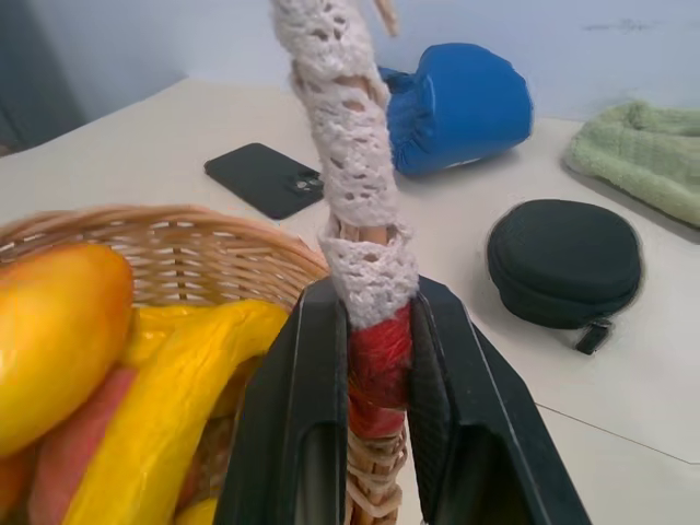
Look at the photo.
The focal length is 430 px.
How far from the camera would you say the black oval zipped case at (563, 264) is? [millimetres] -> 238 millimetres.
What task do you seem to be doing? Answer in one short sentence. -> I seem to be grasping the basket by its handle, perhaps to lift or move it.
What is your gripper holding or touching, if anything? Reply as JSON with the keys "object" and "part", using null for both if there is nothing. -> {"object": "wicker basket", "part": "handle"}
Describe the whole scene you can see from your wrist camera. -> A wicker basket of yellow and reddish fruit-like items sits on a pale surface, with its handle, wrapped in white lace and red material, rising through the middle of the view between two dark gripper fingers. Behind it are a dark flat phone-like object, a blue rounded object, a black zipped case and a light green cloth. A pale wall runs along the back.
